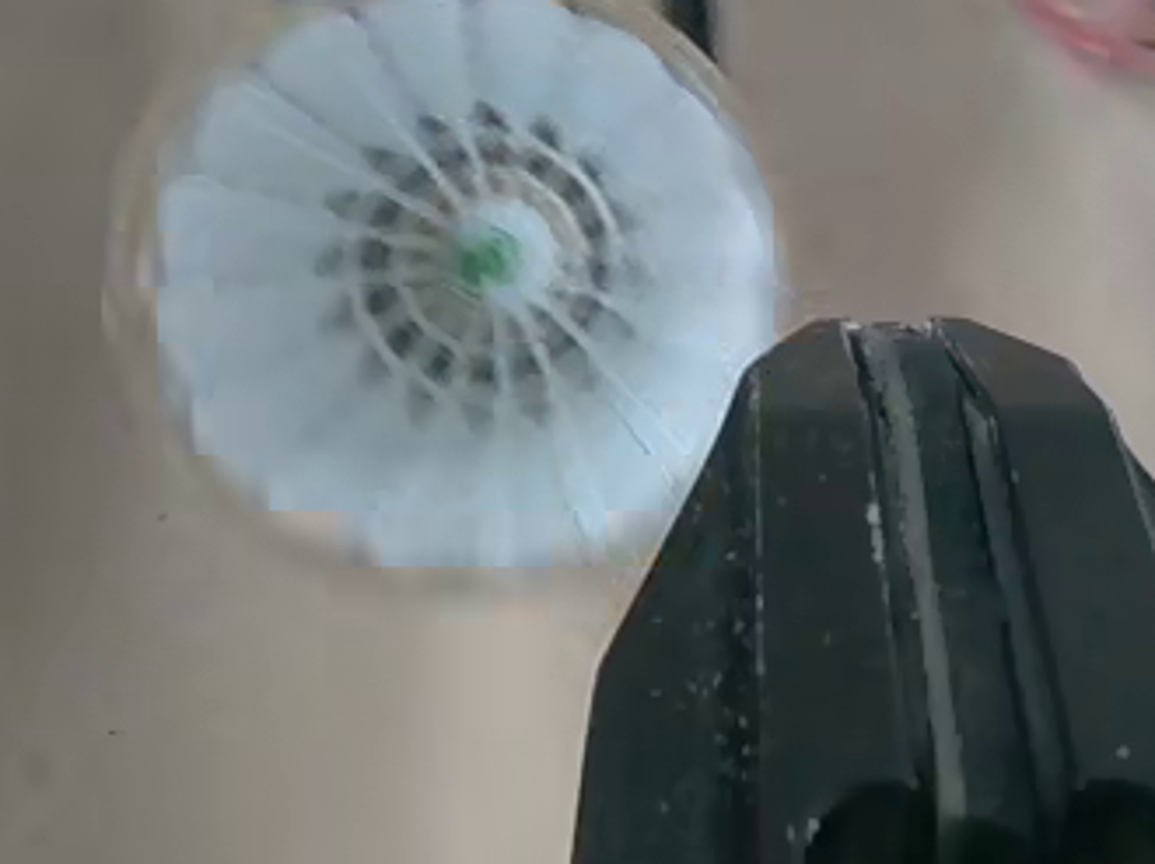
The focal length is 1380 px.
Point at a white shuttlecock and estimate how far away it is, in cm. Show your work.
Pixel: (467, 267)
Opposite edges: (152, 271), (778, 271)
Size in the image = 778 - 152 = 626 px
Actual size ≈ 6.9 cm
Depth = focal length · actual size / size in the image = 1380 · 6.9 / 626 = 15.2 cm
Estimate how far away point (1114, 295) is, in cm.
30.4
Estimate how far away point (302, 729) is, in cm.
22.9
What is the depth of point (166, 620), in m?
0.235
